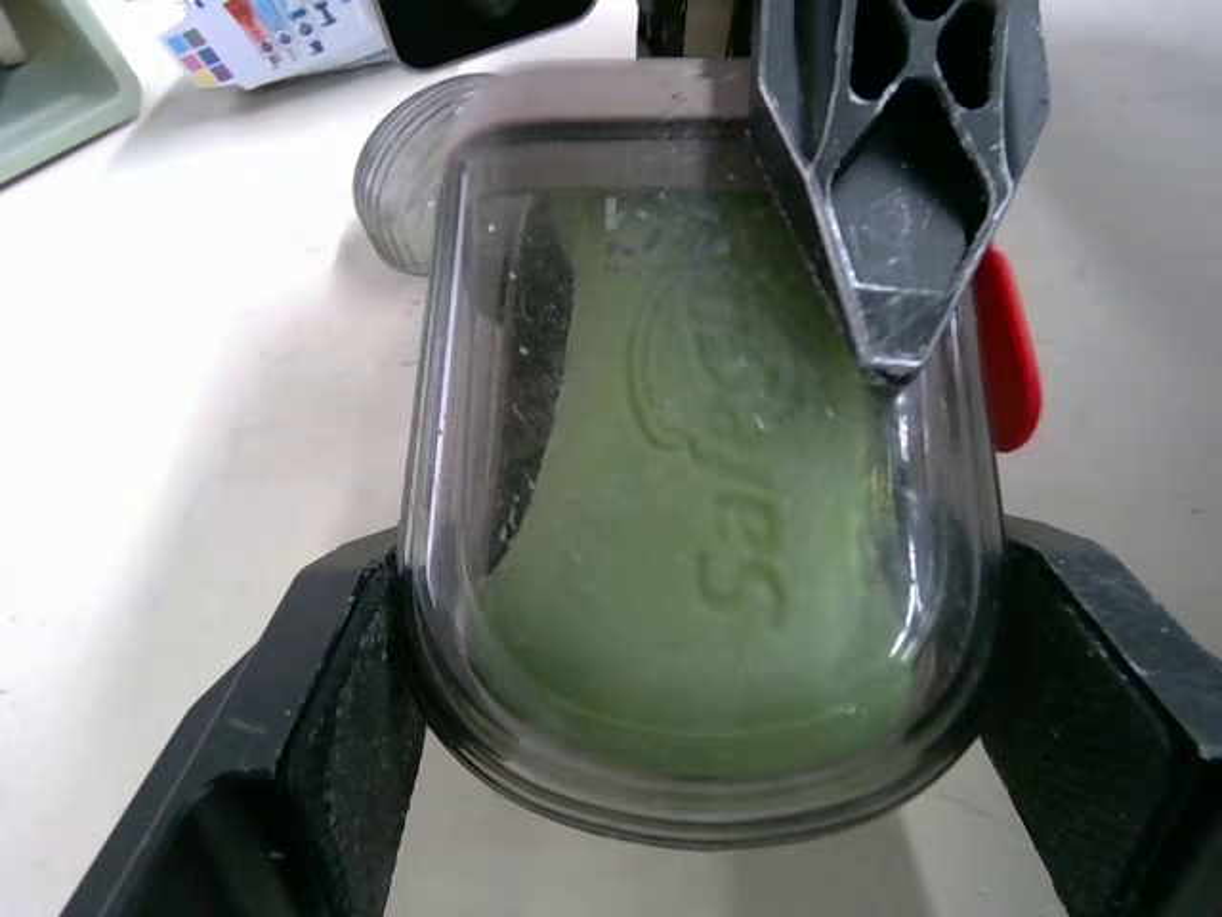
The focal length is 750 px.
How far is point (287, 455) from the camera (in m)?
0.174
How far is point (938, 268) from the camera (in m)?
0.071
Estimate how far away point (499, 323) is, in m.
0.082
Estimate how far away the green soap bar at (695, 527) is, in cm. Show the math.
Physical span ≈ 5.9 cm
Endpoints: (695, 193), (695, 776)
Span in the image = 776 − 193 = 583 px
Distance = focal length × physical span / span in the image = 750 × 5.9 / 583 = 7.6 cm
